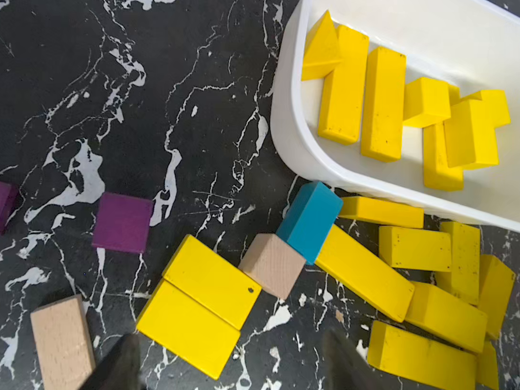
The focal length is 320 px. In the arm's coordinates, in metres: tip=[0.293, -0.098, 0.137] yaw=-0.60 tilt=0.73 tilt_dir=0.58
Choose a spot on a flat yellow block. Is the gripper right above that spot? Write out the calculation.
Flat yellow block: at (197, 306)
Where the gripper would land: (178, 291)
Gap right in the picture ≈ 0.013 m
Gap up in the picture ≈ -0.009 m
Picture right, in the arm's axes = (cos(yaw), sin(yaw)) = (cos(-0.60), sin(-0.60)) = (0.825, -0.565)
Picture up, in the arm's axes = (-sin(yaw), cos(yaw)) = (0.565, 0.825)
Move = gap right × picture right + gap up × picture up = 0.013 × (0.825, -0.565) + (-0.009) × (0.565, 0.825) = (0.006, -0.015) m
Goal = tip + move = (0.293, -0.098) + (0.006, -0.015) = (0.299, -0.113) m
Length of the move = √(0.006² + (-0.015)²) = 0.016 m
Lined up (within 0.02 m)? 0.016 < 0.02, so yes
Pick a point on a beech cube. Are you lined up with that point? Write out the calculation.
Beech cube: at (272, 267)
Where the gripper would land: (178, 291)
Gap right in the picture ≈ 0.058 m
Gap up in the picture ≈ 0.013 m
Picture right, in the arm's axes = (cos(yaw), sin(yaw)) = (cos(-0.60), sin(-0.60)) = (0.825, -0.565)
Picture up, in the arm's axes = (-sin(yaw), cos(yaw)) = (0.565, 0.825)
Move = gap right × picture right + gap up × picture up = 0.058 × (0.825, -0.565) + 0.013 × (0.565, 0.825) = (0.055, -0.022) m
Goal = tip + move = (0.293, -0.098) + (0.055, -0.022) = (0.348, -0.120) m
Length of the move = √(0.055² + (-0.022)²) = 0.059 m
Lined up (within 0.02 m)? 0.059 ≥ 0.02, so no
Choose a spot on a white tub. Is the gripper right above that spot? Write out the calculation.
White tub: at (431, 13)
Where the gripper would land: (178, 291)
Gap right in the picture ≈ 0.194 m
Gap up in the picture ≈ 0.196 m
Picture right, in the arm's axes = (cos(yaw), sin(yaw)) = (cos(-0.60), sin(-0.60)) = (0.825, -0.565)
Picture up, in the arm's axes = (-sin(yaw), cos(yaw)) = (0.565, 0.825)
Move = gap right × picture right + gap up × picture up = 0.194 × (0.825, -0.565) + 0.196 × (0.565, 0.825) = (0.271, 0.052) m
Goal = tip + move = (0.293, -0.098) + (0.271, 0.052) = (0.564, -0.046) m
Length of the move = √(0.271² + 0.052²) = 0.276 m
Lined up (within 0.02 m)? 0.276 ≥ 0.02, so no
